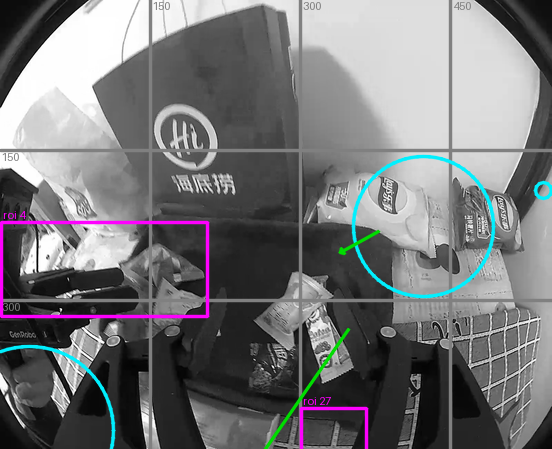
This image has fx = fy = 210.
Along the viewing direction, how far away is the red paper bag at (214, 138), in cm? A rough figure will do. 19 cm
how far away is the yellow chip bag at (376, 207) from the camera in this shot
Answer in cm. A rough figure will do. 26 cm
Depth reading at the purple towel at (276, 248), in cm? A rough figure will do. 27 cm
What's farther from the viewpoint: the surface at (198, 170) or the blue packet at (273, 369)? the surface at (198, 170)
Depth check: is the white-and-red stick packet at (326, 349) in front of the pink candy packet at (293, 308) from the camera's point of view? yes
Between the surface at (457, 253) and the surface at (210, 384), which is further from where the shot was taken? the surface at (457, 253)
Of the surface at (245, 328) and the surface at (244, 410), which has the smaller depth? the surface at (244, 410)
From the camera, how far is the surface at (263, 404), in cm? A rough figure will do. 14 cm
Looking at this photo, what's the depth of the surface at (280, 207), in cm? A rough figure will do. 25 cm
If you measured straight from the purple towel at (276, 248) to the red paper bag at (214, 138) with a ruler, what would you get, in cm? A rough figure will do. 15 cm
